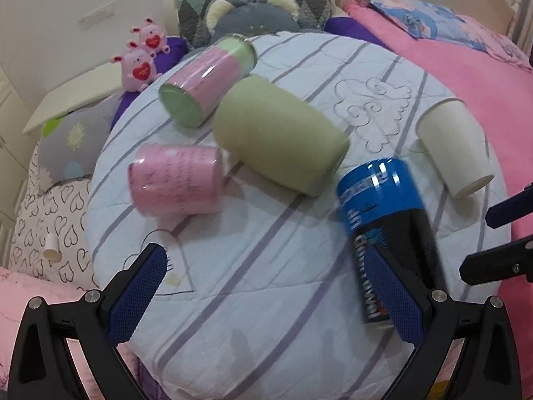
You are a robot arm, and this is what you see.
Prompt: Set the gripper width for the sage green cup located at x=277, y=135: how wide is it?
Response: 7.4 centimetres

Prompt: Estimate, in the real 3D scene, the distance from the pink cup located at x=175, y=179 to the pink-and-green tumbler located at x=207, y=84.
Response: 13.1 centimetres

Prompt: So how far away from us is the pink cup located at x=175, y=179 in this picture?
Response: 17.1 centimetres

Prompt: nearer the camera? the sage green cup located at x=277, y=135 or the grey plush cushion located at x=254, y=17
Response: the sage green cup

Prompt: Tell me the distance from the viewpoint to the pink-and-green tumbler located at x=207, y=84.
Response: 24.9 centimetres

